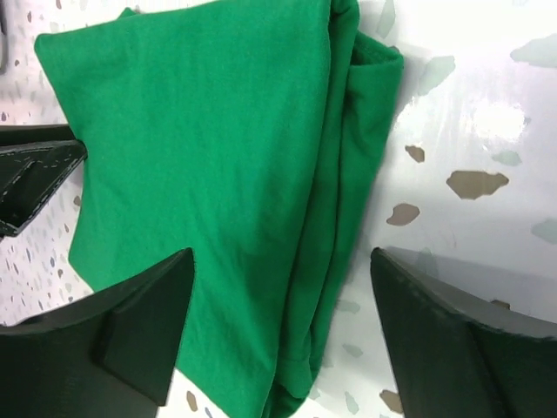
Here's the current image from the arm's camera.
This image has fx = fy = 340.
How far must the end effector move forward until its tips are level with the green cloth at pixel <231, 119>?
a: 5 centimetres b: 13 centimetres c: 8 centimetres d: 21 centimetres
-> a
Relative to the hand, does the green cloth at pixel <231, 119> fall on the left or right?
a: left b: right
-> a
